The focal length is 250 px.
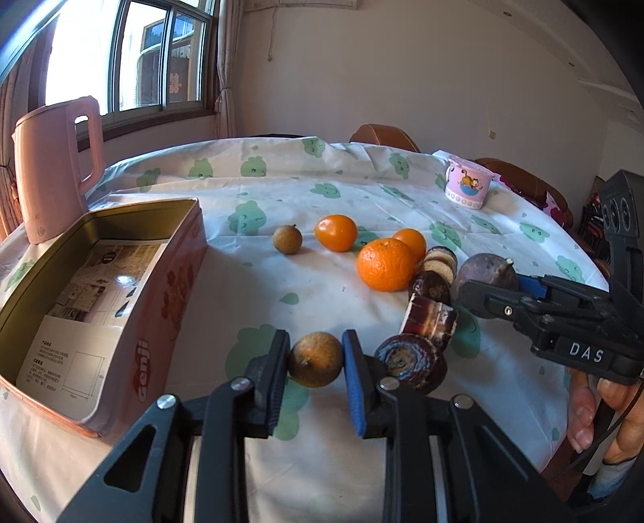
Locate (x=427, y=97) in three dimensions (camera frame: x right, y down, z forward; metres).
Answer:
(1.141, -1.806, 1.812)

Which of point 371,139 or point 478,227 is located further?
point 371,139

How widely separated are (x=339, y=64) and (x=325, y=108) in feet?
1.693

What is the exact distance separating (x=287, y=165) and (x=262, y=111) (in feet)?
7.520

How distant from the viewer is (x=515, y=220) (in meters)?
0.353

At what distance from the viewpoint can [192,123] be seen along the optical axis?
5.020 ft

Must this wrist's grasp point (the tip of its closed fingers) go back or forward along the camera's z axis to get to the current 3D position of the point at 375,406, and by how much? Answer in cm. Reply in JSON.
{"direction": "back", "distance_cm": 5.9}

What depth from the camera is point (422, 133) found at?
6.812 feet

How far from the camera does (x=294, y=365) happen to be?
0.103 metres

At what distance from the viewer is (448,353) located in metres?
0.143

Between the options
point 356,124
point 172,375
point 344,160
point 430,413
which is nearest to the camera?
point 430,413

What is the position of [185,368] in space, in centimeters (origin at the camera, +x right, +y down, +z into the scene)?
(-7.4, 5.4, 12.1)

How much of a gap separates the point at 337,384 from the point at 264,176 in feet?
1.195

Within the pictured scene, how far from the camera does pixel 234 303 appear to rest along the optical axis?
16.4 centimetres

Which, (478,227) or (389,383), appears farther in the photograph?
(478,227)

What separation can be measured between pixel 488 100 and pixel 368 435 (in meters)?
3.149

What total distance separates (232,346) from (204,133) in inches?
88.95

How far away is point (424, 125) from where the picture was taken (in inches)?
79.34

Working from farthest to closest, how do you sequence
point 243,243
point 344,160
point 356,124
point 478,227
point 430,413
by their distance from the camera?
1. point 356,124
2. point 344,160
3. point 478,227
4. point 243,243
5. point 430,413

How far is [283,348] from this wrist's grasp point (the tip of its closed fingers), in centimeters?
3.0

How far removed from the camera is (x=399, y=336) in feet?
0.416

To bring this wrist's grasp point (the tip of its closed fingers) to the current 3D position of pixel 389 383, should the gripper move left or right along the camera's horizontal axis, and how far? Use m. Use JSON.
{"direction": "right", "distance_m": 0.026}

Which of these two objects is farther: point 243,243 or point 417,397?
point 243,243

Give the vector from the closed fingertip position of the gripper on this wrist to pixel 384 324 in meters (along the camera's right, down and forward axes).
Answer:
(0.048, -0.001, 0.032)

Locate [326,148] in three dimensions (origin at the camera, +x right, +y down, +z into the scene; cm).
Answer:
(2.2, -23.7, 41.7)

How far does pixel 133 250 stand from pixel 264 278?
14.7 centimetres

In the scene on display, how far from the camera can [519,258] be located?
0.267 m
